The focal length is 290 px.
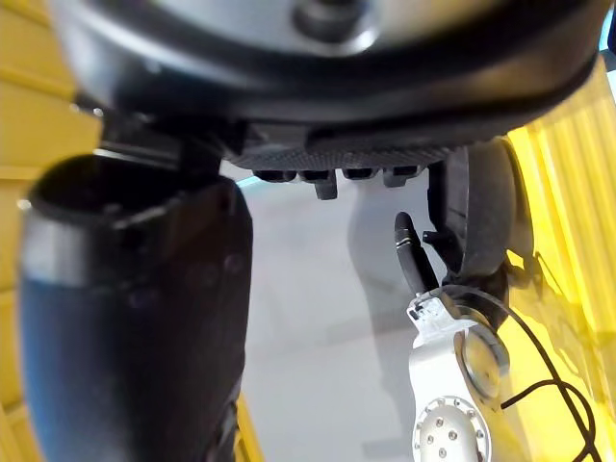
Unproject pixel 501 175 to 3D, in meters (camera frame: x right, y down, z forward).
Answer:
(0.146, -0.051, 0.227)

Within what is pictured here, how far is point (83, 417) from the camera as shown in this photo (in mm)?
48

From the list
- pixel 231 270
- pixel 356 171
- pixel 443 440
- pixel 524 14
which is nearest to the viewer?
pixel 524 14

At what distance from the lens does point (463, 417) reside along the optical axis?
0.615ft

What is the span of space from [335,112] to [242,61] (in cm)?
1.8

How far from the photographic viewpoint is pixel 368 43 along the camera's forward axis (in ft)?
0.147

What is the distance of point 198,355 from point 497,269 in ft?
0.899

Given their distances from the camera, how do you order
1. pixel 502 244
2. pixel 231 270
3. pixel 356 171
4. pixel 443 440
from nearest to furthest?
pixel 231 270 < pixel 356 171 < pixel 443 440 < pixel 502 244

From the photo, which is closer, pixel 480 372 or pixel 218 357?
pixel 218 357

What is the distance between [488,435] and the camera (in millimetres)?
183

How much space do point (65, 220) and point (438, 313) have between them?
23.8 cm

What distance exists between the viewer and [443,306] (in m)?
0.230

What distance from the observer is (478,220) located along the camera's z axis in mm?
237

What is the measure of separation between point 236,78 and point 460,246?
25.2cm

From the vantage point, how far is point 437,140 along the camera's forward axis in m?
0.060

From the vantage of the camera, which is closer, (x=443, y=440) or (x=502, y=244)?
(x=443, y=440)

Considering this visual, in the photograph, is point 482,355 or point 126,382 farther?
point 482,355

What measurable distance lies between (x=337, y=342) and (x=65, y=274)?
70.6 cm

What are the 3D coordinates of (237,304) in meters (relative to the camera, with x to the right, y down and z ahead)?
(-0.020, 0.016, 0.073)

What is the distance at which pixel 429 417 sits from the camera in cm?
19.4

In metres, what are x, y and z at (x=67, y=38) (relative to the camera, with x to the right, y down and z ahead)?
(-0.039, -0.032, 0.043)

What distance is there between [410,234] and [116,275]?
30.1cm

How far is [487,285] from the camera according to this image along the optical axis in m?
0.259
